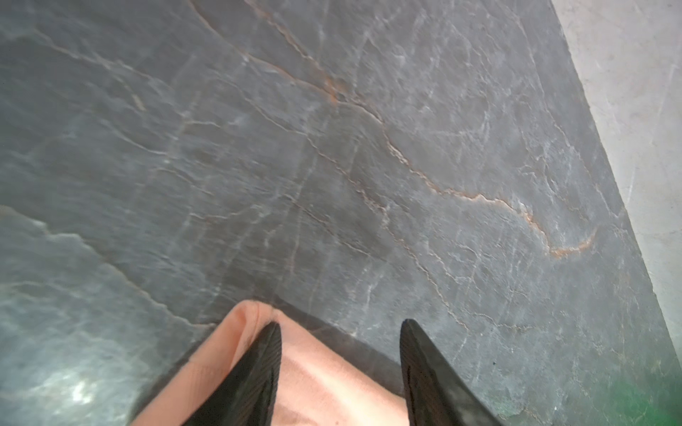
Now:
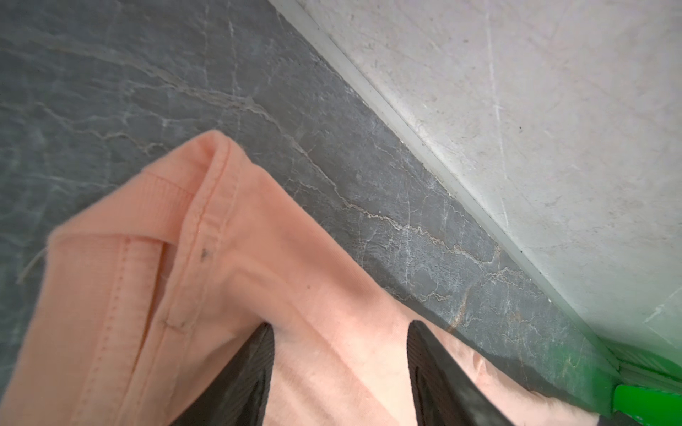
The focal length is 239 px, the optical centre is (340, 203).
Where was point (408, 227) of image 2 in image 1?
[572, 149]
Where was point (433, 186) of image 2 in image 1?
[591, 129]
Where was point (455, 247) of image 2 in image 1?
[596, 186]
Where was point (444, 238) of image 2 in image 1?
[590, 173]
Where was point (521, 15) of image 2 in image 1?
out of view
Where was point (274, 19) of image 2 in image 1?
out of view
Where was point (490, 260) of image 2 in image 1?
[616, 215]
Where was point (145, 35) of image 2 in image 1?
out of view
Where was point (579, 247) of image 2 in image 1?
out of view
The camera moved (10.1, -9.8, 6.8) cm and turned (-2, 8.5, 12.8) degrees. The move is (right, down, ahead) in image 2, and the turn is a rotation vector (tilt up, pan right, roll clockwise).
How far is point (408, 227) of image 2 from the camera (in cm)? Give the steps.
Same point in image 1: (572, 149)
Lens distortion: small
Without the rotation = (572, 149) rotated by (2, -8.5, -12.8) degrees = (498, 106)
Parallax in y = 106 - 227 = -121 px
Pixels from centre = 106 - 203 = -97 px
Depth = (focal length × move down - pixels from centre × move ahead) / parallax = (239 × (-9.8) - (-97) × 6.8) / (-121) = (-2342.2 - (-659.6)) / (-121) = -1682.6 / (-121) = 13.9 cm
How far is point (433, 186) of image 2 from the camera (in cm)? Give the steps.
Same point in image 1: (591, 129)
Lens distortion: small
Without the rotation = (591, 129) rotated by (2, -8.5, -12.8) degrees = (509, 85)
Parallax in y = 85 - 186 = -101 px
Pixels from centre = 85 - 203 = -118 px
Depth = (focal length × move down - pixels from centre × move ahead) / parallax = (239 × (-9.8) - (-118) × 6.8) / (-101) = (-2342.2 - (-802.4)) / (-101) = -1539.8 / (-101) = 15.2 cm
